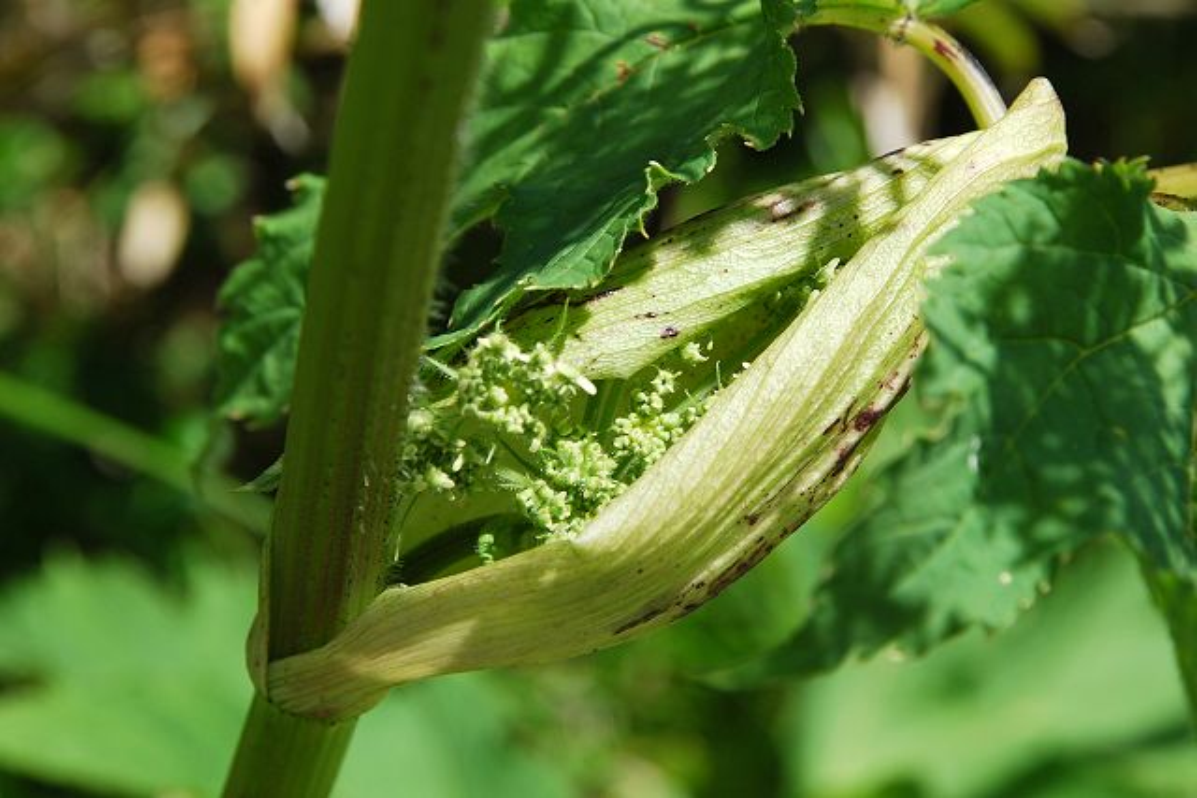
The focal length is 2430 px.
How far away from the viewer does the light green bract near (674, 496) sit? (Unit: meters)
0.254 m
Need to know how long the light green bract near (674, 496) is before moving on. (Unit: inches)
3.9 in
